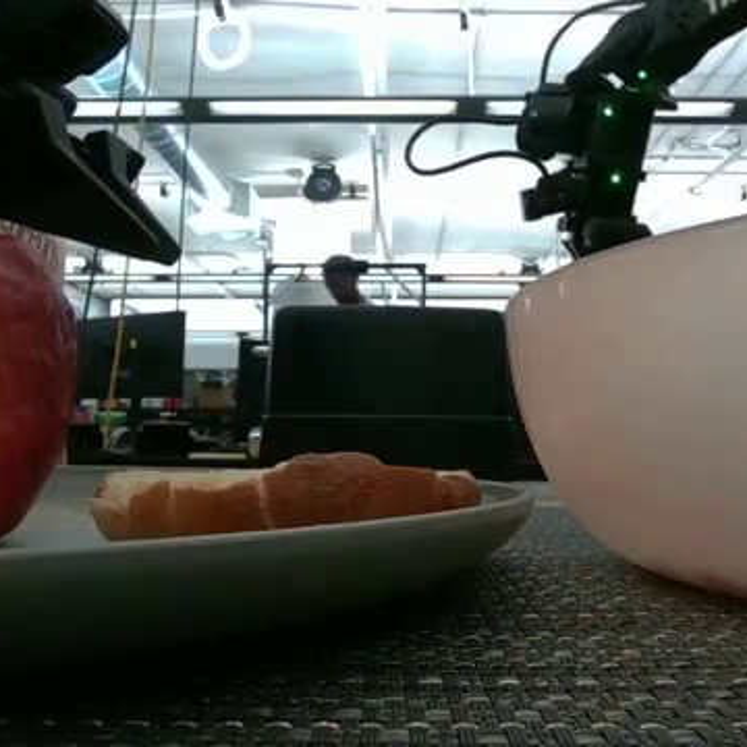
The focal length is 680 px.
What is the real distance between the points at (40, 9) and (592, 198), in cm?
49.5
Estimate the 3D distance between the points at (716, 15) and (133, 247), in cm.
54.2
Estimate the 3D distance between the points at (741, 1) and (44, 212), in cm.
57.2
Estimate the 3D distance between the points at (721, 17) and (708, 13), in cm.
1.1
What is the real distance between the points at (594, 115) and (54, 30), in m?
0.49
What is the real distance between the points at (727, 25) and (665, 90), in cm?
6.8
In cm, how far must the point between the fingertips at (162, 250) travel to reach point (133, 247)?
2.0
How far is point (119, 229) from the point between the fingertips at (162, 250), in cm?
2.5
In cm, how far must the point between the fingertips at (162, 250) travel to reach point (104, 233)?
2.9
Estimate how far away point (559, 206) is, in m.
0.65
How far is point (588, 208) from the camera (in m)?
0.65
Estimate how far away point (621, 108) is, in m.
0.62
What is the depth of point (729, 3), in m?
0.57
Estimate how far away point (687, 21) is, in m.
0.59
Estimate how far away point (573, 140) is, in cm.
68.6
